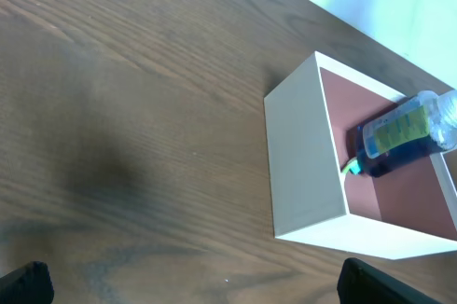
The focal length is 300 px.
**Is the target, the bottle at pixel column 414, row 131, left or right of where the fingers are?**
Right.

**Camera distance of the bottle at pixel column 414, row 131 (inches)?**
13.9 inches.

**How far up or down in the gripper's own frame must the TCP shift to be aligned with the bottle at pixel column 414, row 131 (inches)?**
Down by 1.8 inches.

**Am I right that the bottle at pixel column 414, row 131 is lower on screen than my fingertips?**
No.

